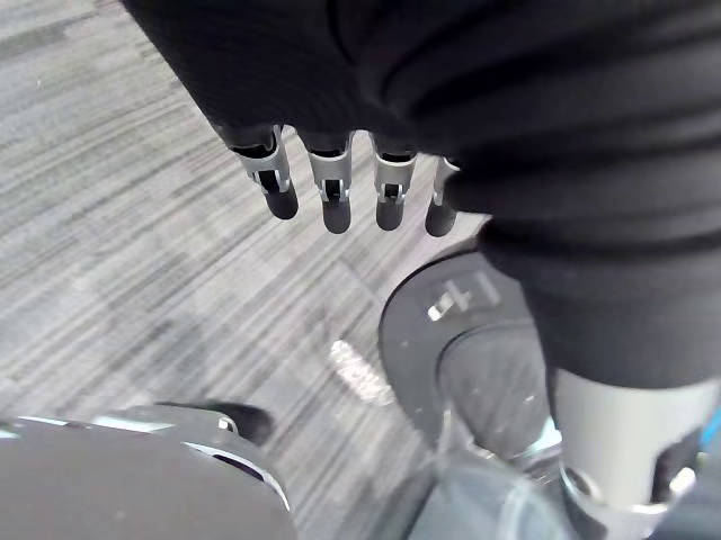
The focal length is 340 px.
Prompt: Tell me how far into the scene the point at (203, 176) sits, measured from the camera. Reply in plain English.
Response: Maybe 24.3 inches.

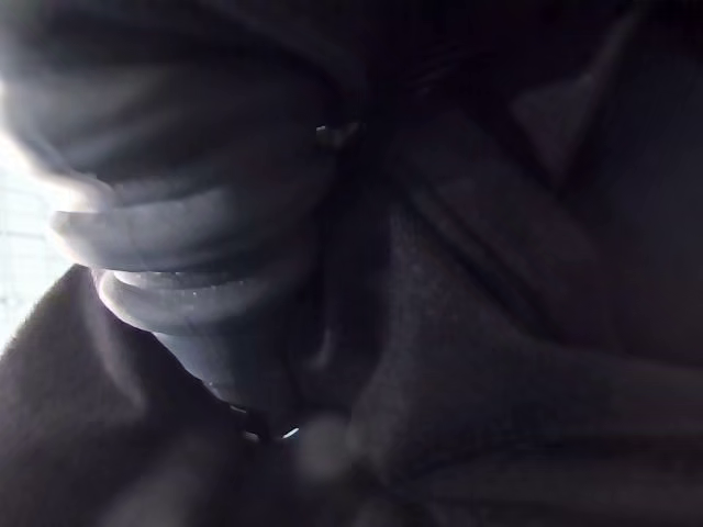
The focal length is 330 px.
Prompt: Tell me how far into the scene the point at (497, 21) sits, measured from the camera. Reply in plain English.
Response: Maybe 2.7 inches.

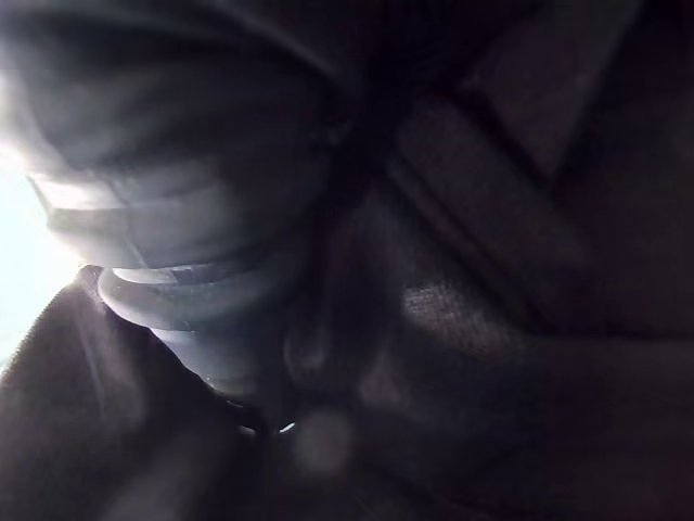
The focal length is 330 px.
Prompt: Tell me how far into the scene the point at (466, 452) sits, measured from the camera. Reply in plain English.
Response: Maybe 2.6 inches.

